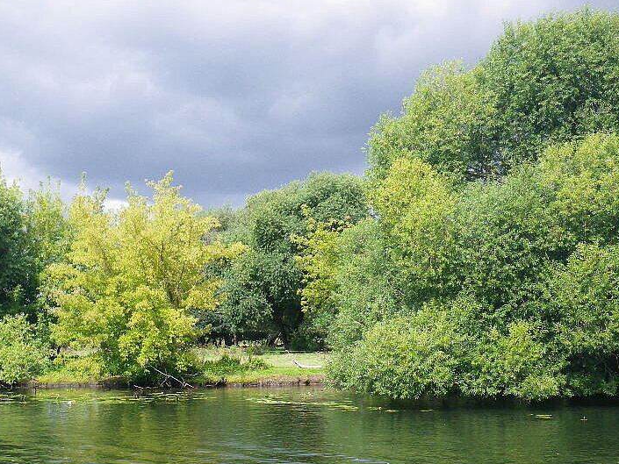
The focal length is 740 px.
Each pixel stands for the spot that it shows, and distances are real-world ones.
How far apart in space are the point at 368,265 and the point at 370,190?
7484mm

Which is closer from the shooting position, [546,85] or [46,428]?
[46,428]

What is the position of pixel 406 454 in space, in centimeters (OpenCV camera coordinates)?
(259, 606, 2057)

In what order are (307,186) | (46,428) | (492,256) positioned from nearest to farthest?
1. (46,428)
2. (492,256)
3. (307,186)

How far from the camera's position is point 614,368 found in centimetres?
3903

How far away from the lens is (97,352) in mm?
45040

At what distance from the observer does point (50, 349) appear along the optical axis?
155 ft

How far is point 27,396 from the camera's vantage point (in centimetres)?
3874

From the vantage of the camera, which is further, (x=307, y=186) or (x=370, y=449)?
(x=307, y=186)

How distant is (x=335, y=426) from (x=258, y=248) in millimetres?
42745

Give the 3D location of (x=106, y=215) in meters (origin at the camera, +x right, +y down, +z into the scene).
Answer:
(-13.40, -1.10, 47.94)

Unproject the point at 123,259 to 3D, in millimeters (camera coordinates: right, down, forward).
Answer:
(-11758, 1727, 45916)

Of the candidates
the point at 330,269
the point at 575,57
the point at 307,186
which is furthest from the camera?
the point at 307,186

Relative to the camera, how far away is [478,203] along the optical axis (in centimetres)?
3659

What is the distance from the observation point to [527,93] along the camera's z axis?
4476 cm

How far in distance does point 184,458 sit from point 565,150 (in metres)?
25.8

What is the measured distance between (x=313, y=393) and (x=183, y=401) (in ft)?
26.1

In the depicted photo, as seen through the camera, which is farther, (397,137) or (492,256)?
(397,137)

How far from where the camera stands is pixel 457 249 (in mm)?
35427

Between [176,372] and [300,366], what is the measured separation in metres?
8.44

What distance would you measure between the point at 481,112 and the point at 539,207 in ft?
38.6

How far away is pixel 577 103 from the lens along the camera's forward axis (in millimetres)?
44776

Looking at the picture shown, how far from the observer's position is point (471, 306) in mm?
35293
